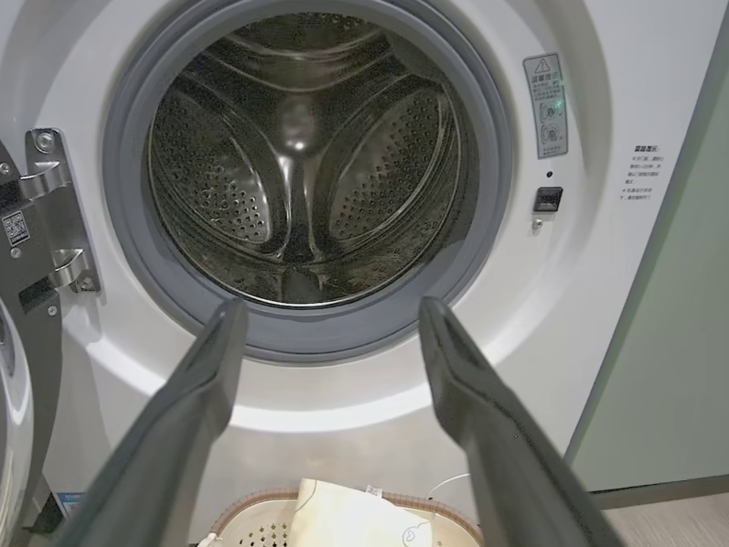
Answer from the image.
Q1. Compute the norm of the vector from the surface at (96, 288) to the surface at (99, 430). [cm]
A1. About 16.5 centimetres, straight-line.

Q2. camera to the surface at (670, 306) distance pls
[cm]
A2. Estimated at 45.6 centimetres.

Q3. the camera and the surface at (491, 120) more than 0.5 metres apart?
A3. No.

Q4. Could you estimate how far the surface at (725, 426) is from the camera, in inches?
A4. Close to 23.1 inches.

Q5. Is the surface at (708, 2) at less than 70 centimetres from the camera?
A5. Yes.

